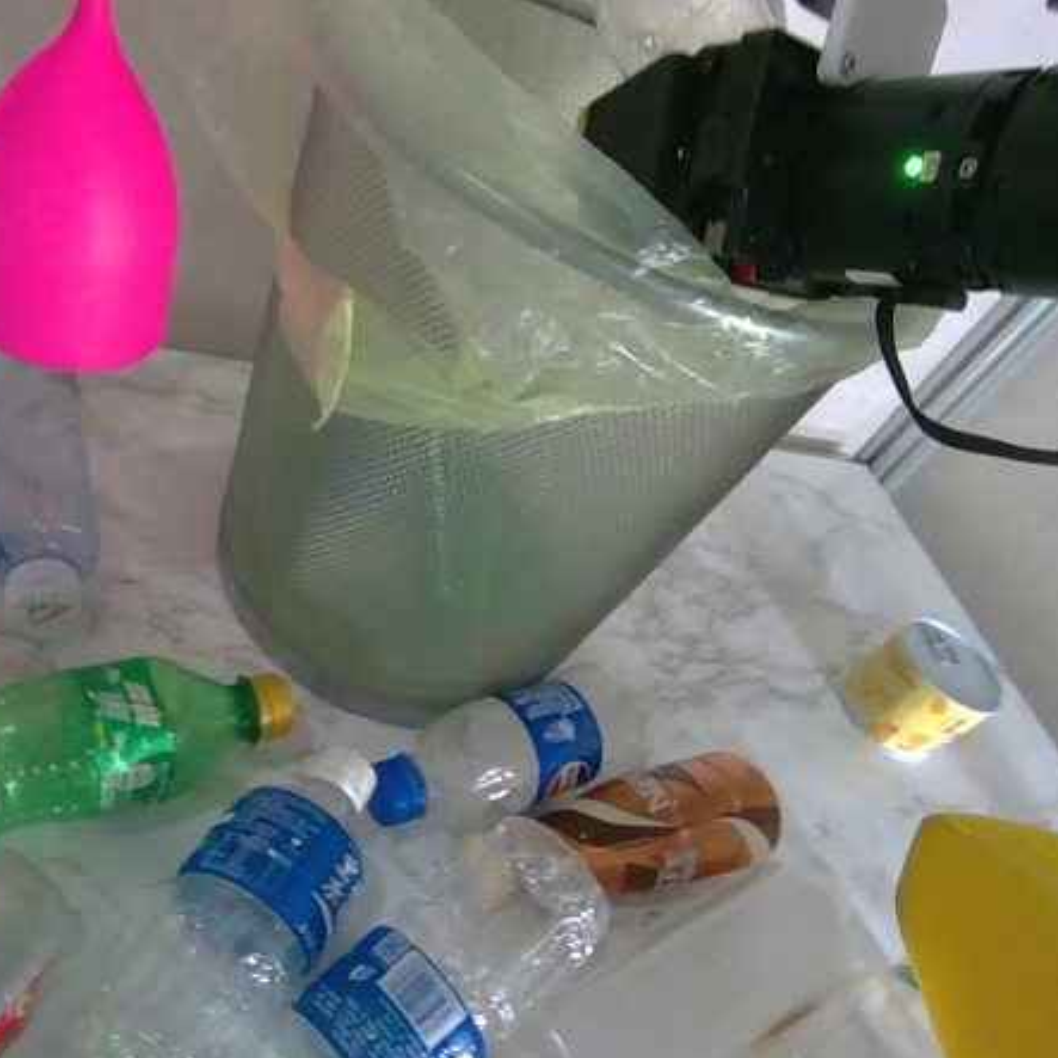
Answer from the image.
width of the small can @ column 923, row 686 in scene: 9 centimetres
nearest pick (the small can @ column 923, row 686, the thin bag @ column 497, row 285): the thin bag
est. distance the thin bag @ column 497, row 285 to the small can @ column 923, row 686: 46 centimetres
